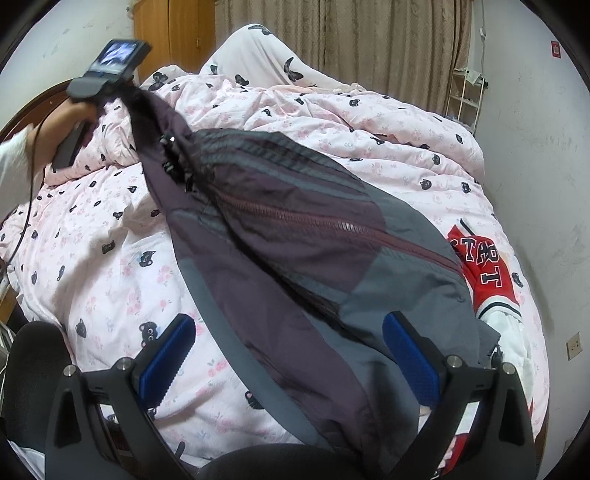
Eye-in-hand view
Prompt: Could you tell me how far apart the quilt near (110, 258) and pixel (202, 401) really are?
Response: About 26.8 cm.

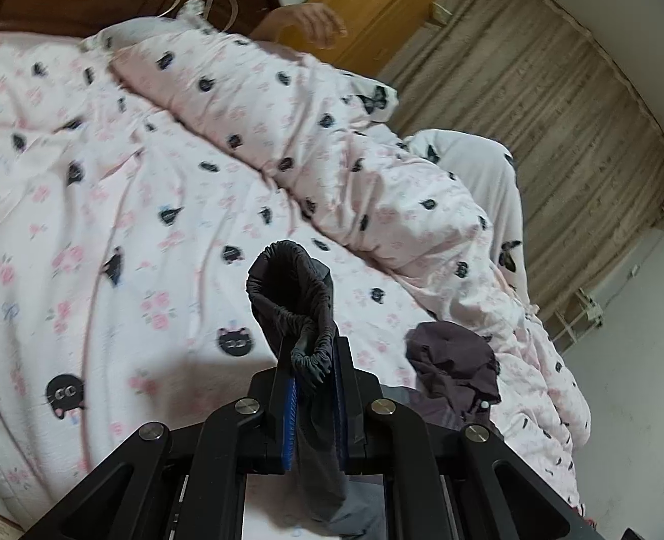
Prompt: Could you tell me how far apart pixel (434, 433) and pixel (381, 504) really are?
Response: About 18.4 cm.

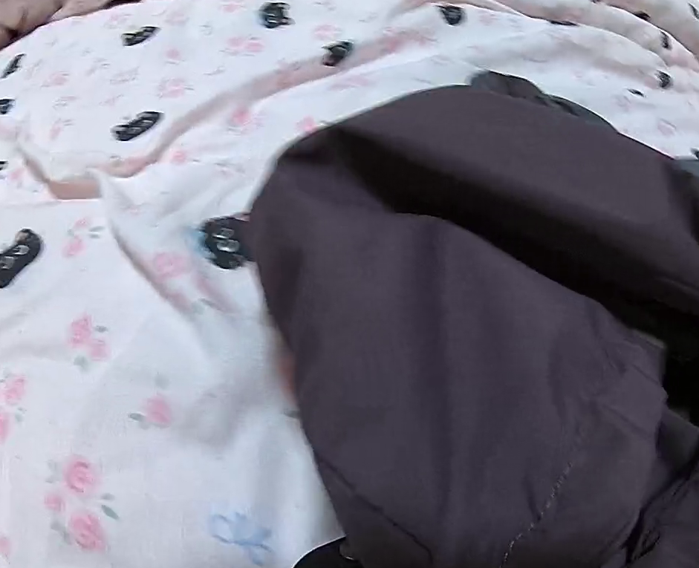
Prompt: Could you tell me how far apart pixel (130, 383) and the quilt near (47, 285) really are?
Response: About 6.7 cm.

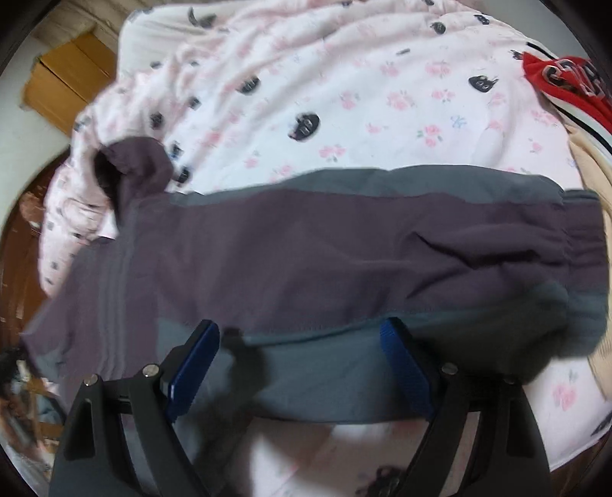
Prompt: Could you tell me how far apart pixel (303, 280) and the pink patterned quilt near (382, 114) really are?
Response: About 15.4 cm.

